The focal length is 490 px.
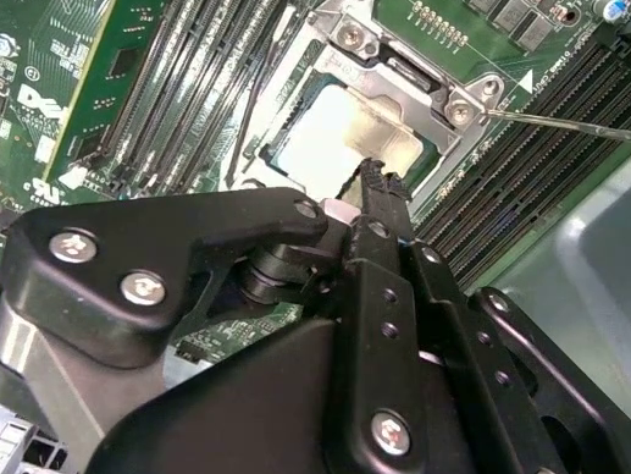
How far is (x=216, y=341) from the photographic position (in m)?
0.249

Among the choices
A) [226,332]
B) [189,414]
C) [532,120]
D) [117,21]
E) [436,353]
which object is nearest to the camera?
[189,414]

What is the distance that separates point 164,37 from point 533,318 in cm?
17.0

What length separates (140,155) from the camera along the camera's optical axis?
187 mm

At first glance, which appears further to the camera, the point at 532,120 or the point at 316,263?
the point at 532,120

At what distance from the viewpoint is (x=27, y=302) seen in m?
0.067

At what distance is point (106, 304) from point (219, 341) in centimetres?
19.0

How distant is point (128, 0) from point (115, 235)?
0.088 metres

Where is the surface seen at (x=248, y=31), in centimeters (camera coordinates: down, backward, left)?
(-6.8, -16.0, 2.2)

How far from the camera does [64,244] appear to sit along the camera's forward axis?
0.070 meters

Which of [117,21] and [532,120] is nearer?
[117,21]

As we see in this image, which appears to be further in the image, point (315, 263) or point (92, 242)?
point (315, 263)

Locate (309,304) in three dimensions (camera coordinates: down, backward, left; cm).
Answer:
(1.6, -11.3, 0.1)

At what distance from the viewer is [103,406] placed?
6.4 centimetres

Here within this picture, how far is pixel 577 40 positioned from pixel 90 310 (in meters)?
0.166

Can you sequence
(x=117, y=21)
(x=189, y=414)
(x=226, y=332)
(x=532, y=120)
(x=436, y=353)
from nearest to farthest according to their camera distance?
1. (x=189, y=414)
2. (x=436, y=353)
3. (x=117, y=21)
4. (x=532, y=120)
5. (x=226, y=332)

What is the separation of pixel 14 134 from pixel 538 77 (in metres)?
0.196

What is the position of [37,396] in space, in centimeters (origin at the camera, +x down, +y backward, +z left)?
(2.3, -7.1, 4.0)

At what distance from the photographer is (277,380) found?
71 millimetres

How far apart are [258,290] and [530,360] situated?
0.061 metres

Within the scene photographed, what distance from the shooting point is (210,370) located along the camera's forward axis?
7.0cm

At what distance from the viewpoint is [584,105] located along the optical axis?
0.165m

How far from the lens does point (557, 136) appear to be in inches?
6.79
